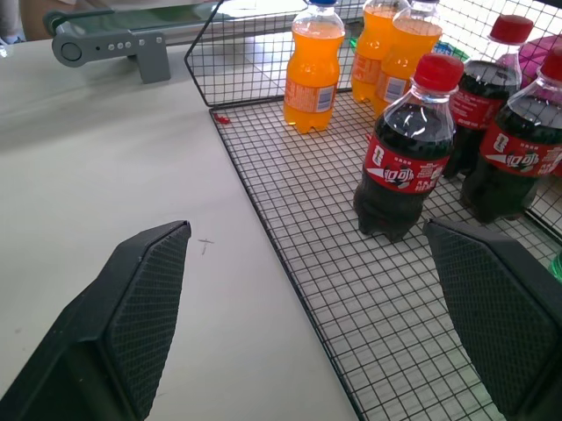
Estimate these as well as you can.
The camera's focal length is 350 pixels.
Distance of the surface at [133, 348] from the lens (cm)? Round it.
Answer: The camera sees the surface at [133, 348] at a depth of 6 centimetres.
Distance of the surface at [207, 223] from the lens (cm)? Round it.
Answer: The camera sees the surface at [207, 223] at a depth of 33 centimetres.
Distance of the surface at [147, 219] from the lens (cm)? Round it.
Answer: The camera sees the surface at [147, 219] at a depth of 33 centimetres.
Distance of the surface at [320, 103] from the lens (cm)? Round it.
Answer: The camera sees the surface at [320, 103] at a depth of 42 centimetres.
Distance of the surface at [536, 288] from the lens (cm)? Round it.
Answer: The camera sees the surface at [536, 288] at a depth of 6 centimetres.
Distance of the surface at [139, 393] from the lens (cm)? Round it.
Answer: The camera sees the surface at [139, 393] at a depth of 7 centimetres.
